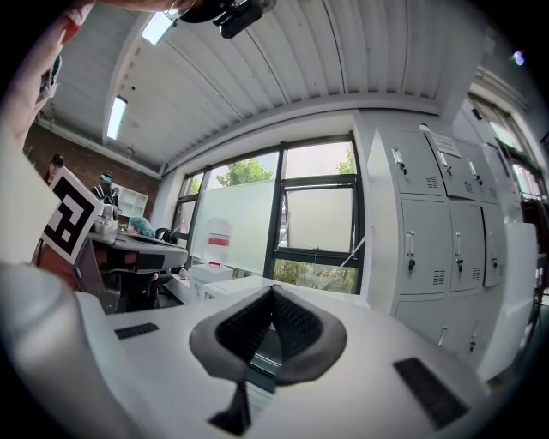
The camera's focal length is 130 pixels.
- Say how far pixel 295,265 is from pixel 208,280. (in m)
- 0.868 metres
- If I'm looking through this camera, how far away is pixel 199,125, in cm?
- 168.5 centimetres
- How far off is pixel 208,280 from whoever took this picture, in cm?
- 97.4 centimetres
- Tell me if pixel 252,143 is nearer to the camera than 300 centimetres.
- yes
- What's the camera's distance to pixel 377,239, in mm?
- 689 millimetres
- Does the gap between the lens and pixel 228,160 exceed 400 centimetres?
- no
